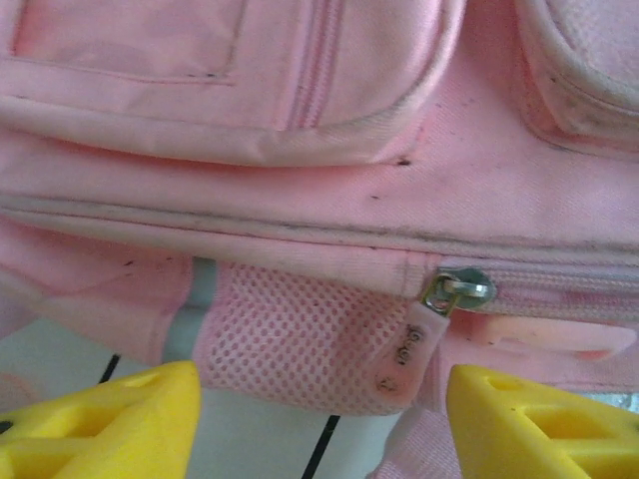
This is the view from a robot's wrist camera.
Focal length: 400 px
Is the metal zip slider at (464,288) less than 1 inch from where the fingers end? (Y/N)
N
